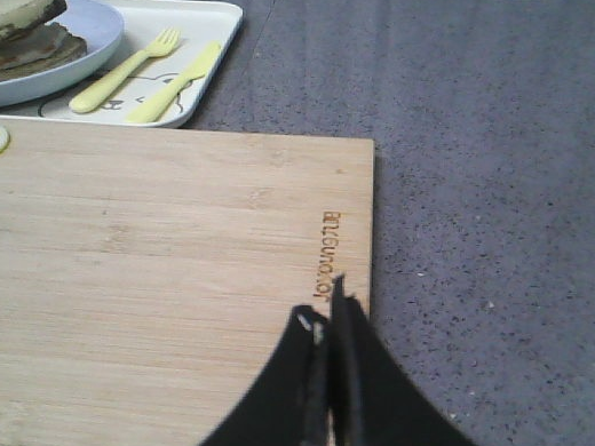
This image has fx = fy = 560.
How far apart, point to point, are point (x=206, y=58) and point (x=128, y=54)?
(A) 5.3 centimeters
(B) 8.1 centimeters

(B)

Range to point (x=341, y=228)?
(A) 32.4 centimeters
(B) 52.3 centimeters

(A)

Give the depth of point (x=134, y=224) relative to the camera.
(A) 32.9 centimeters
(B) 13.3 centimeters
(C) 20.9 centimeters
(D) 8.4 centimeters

(A)

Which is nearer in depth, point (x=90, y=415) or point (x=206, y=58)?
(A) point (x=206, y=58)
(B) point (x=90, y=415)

(B)

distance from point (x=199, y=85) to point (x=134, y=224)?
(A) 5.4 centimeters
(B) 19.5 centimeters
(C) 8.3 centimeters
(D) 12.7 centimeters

(B)

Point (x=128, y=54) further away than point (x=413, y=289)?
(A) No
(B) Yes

(B)

